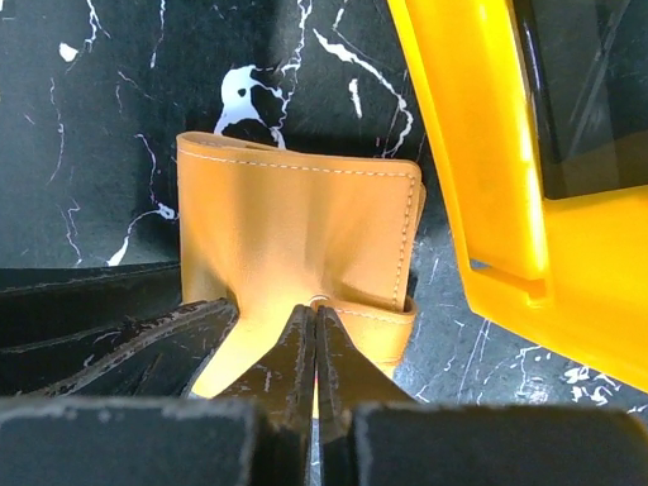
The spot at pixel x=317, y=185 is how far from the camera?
0.148 m
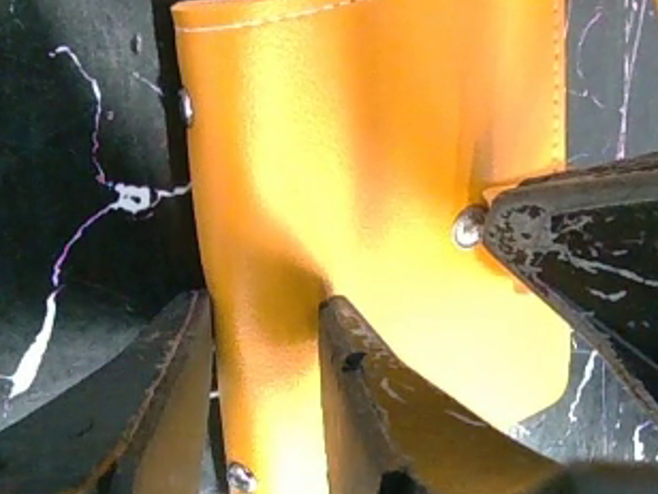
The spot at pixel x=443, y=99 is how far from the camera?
0.147 m
